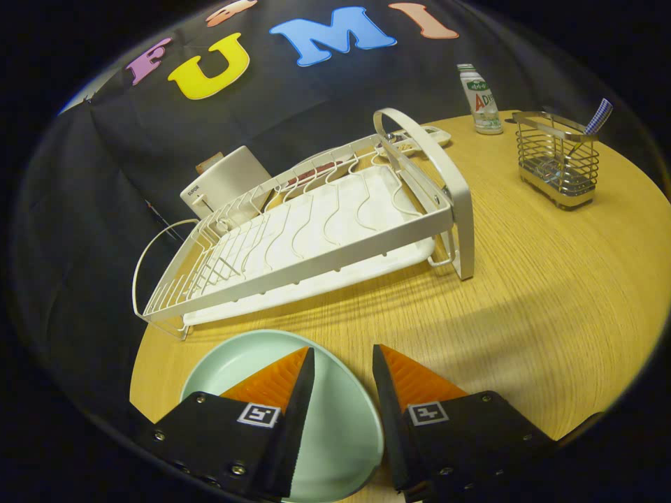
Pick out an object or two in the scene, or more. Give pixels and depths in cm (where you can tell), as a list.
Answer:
- plate [342,426]: 10.8 cm
- counter [523,293]: 12.2 cm
- basket [556,161]

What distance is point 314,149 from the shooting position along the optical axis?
671 mm

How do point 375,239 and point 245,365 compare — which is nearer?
point 375,239

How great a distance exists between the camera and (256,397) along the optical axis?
0.249 feet

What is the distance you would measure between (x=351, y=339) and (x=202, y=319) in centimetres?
20.9

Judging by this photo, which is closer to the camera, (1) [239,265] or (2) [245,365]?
(2) [245,365]

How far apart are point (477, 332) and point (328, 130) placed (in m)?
0.721

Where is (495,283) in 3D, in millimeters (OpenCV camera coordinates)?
(121, 27, 142)

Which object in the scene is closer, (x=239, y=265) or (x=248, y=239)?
(x=239, y=265)

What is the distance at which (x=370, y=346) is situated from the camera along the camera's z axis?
6.12 inches

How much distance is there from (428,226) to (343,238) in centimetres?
13.7

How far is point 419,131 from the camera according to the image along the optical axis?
0.134 metres

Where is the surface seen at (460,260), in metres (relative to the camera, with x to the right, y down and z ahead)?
(0.089, 0.006, 0.147)

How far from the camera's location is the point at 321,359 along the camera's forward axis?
0.489 ft

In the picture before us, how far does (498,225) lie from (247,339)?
272mm

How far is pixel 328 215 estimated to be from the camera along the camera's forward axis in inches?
12.21

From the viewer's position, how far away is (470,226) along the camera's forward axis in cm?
12.3

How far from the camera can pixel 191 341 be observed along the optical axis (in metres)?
0.262
